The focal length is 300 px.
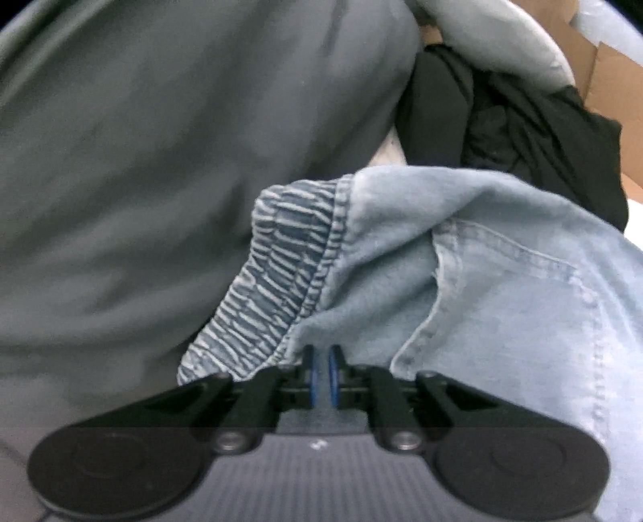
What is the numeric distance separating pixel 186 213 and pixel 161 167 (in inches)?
1.17

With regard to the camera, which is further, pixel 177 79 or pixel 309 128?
pixel 309 128

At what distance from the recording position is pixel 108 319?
4.89 inches

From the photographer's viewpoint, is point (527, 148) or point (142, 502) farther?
point (527, 148)

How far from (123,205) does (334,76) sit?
0.152 m

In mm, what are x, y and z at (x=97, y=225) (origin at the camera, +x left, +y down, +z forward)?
(104, -29, 109)

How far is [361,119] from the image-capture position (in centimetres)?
19.8

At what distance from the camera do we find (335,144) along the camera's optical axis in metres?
0.195

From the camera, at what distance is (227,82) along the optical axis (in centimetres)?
12.7

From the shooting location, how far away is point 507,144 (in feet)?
0.661

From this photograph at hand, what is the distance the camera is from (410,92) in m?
0.207

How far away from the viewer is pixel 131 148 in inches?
4.22

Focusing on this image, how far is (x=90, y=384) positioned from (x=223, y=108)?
0.544 feet

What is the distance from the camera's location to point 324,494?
0.045 meters

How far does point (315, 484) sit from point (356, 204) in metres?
0.109

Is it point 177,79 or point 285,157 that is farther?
point 285,157

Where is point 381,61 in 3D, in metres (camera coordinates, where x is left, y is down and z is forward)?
(-0.049, -0.178, 0.182)

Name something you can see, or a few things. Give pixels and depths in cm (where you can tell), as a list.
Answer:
- grey fabric (140,160): 11.4 cm
- waistband (281,273)
- jeans (482,289)
